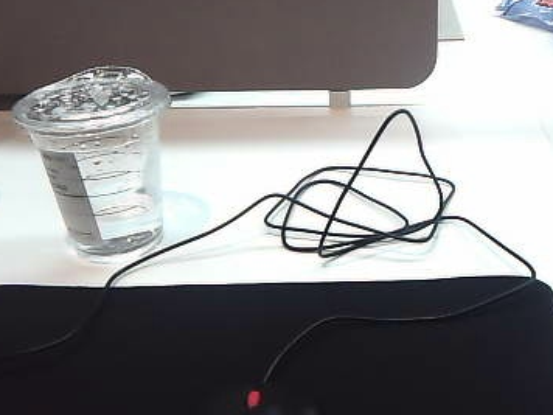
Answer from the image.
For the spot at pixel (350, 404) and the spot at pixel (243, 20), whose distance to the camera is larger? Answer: the spot at pixel (243, 20)
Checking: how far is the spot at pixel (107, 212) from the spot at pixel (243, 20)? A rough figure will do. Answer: 306 millimetres
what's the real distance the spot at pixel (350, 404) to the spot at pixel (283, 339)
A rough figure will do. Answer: 63 millimetres
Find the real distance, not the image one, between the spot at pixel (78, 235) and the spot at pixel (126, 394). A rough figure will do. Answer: 152 millimetres
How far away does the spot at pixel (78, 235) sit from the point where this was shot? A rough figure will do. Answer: 488 millimetres
